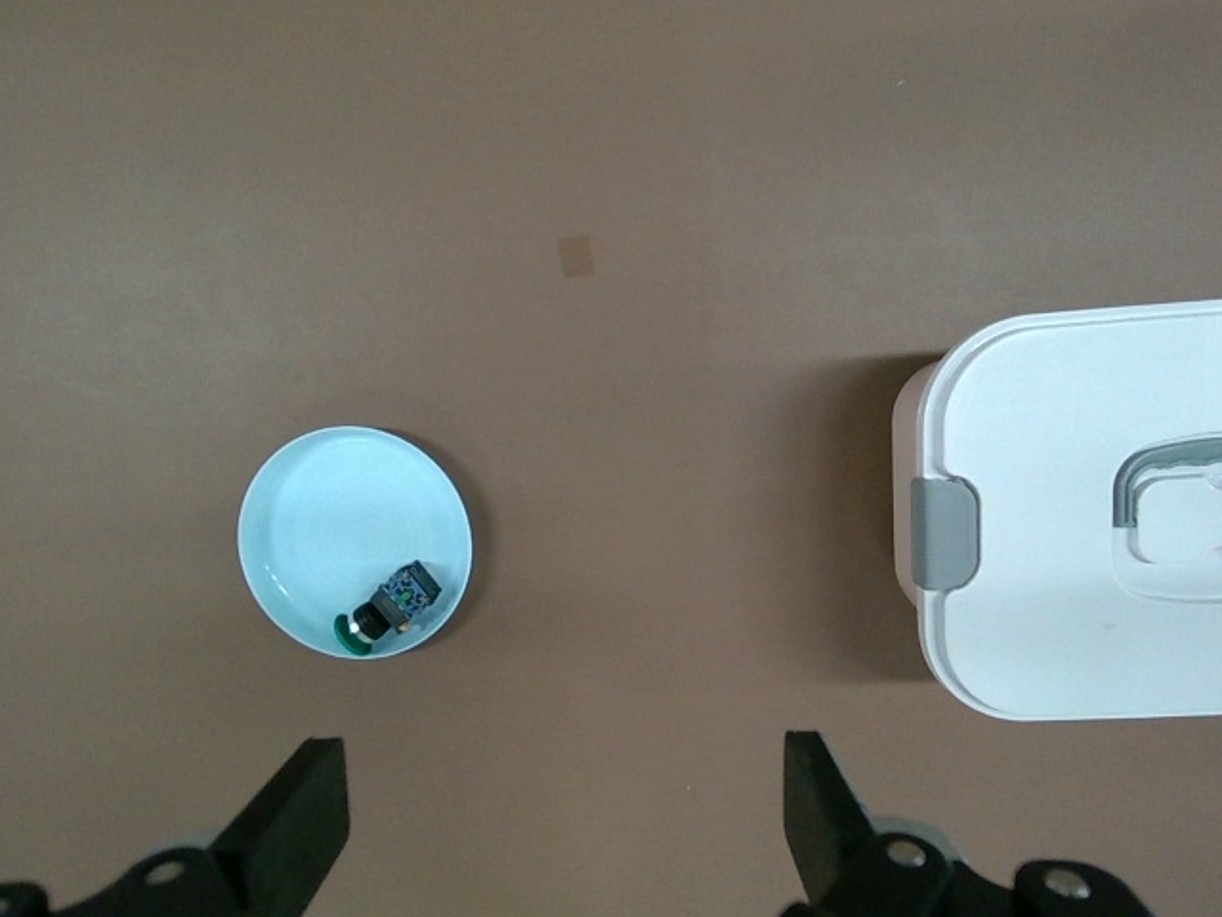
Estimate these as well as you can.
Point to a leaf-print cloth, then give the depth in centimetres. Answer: not visible
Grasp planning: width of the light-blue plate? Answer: approx. 18.6 centimetres
